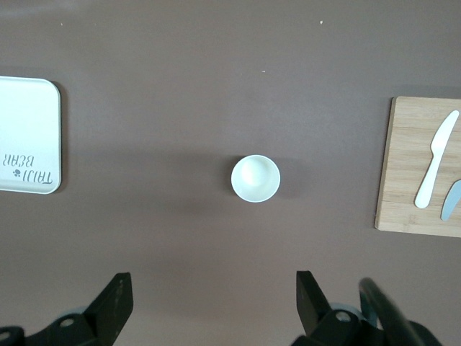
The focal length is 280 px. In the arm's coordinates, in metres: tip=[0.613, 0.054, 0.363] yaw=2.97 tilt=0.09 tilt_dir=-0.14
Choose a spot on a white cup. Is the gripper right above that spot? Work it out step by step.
White cup: at (255, 178)
Spot straight below the gripper: (241, 187)
Error right in the image ≈ 0.023 m
Error up in the image ≈ 0.009 m
Image right, in the arm's axes = (cos(yaw), sin(yaw)) = (cos(2.97), sin(2.97)) = (-0.985, 0.171)
Image up, in the arm's axes = (-sin(yaw), cos(yaw)) = (-0.171, -0.985)
Move = error right × image right + error up × image up = 0.023 × (-0.985, 0.171) + 0.009 × (-0.171, -0.985) = (-0.024, -0.005) m
New position = tip + move = (0.613, 0.054) + (-0.024, -0.005) = (0.589, 0.049) m
Length of the move = √((-0.024)² + (-0.005)²) = 0.025 m
Lined up (within 0.02 m)? 0.025 ≥ 0.02, so no
